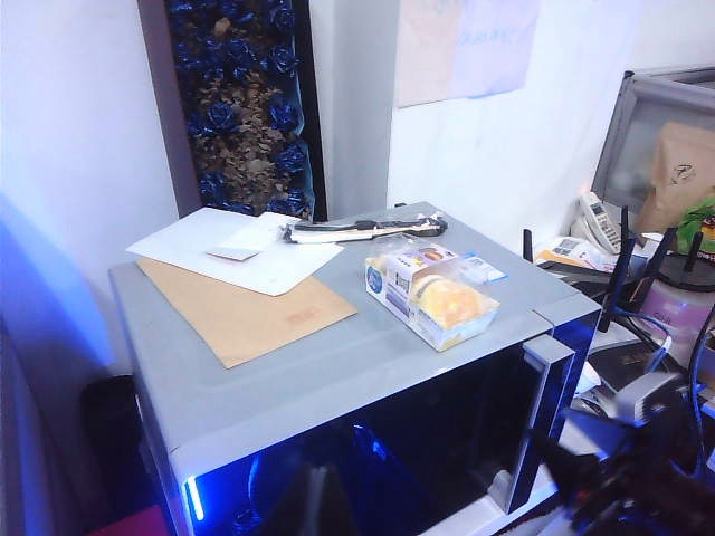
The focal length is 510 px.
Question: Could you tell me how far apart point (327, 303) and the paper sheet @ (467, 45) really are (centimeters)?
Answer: About 53.1 cm.

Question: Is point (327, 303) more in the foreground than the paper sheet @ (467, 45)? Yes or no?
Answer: yes

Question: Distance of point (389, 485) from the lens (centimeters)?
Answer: About 49.8 cm.

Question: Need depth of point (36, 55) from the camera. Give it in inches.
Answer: It's about 26.7 in away.

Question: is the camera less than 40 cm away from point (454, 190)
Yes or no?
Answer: no

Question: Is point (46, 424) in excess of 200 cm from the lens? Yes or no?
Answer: no

